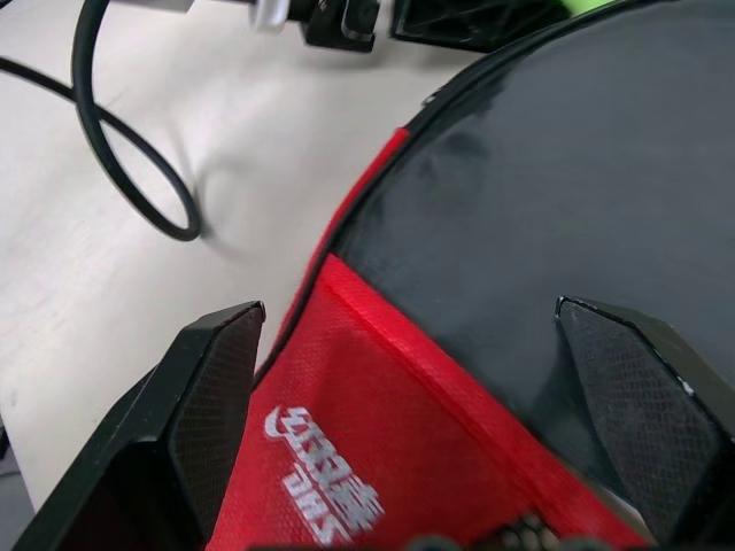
The surface at (493, 410) is how far from the camera (m)? Number only.

0.100

Which object lies further away from the lens, the red panel at (379, 459) or the surface at (434, 155)?

surface at (434, 155)

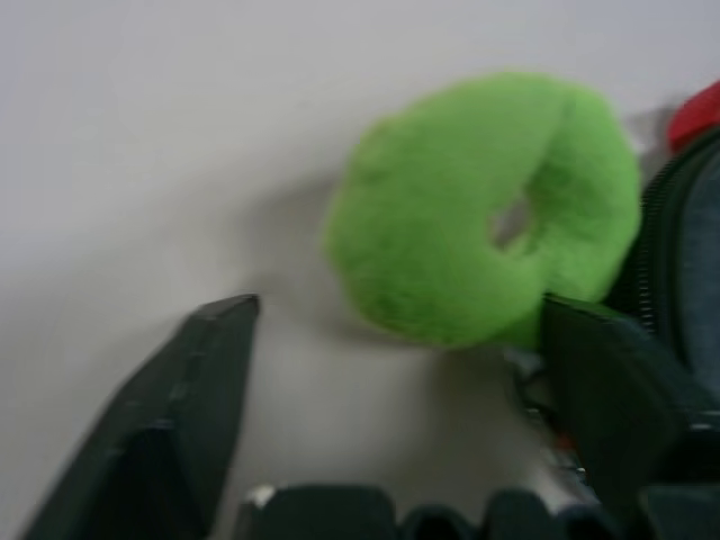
The surface at (366, 264) is how far from the camera (m)? Number only.

0.082

Which object lies further away from the lens, the surface at (230, 273) or the surface at (629, 357)?

surface at (230, 273)

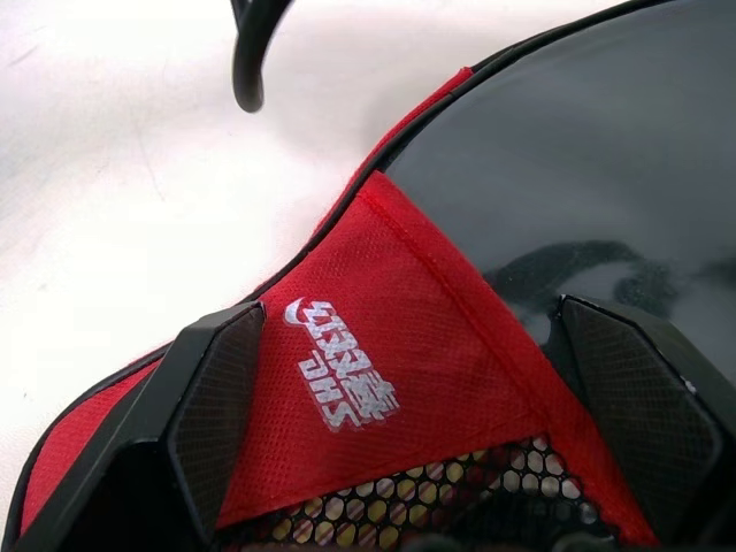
The surface at (427, 344) is how far from the camera (m)? Number only.

0.095

Which object lies further away from the lens, the surface at (527, 416) or the surface at (380, 179)?

surface at (380, 179)

